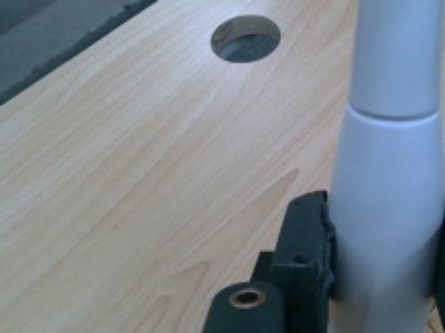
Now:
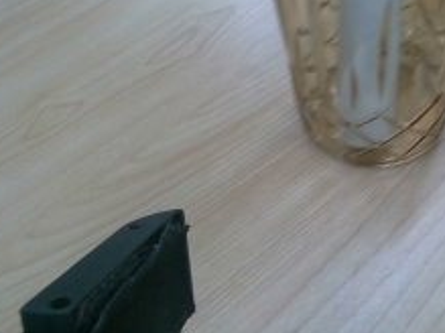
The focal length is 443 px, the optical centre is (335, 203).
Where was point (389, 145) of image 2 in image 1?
out of view
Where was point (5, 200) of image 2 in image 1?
out of view
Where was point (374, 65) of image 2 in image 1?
out of view
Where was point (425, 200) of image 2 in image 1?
out of view
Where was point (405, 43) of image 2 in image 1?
out of view
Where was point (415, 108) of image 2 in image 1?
out of view
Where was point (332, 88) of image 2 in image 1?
out of view
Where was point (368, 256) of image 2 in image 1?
out of view
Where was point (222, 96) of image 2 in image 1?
out of view
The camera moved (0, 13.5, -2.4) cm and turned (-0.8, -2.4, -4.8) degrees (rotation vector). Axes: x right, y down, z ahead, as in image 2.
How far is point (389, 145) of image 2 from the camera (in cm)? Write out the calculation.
Same point in image 1: out of view, so can't triangulate
Estimated depth: about 18.5 cm
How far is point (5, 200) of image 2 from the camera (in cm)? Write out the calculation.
Same point in image 1: out of view, so can't triangulate
Estimated depth: about 19.7 cm
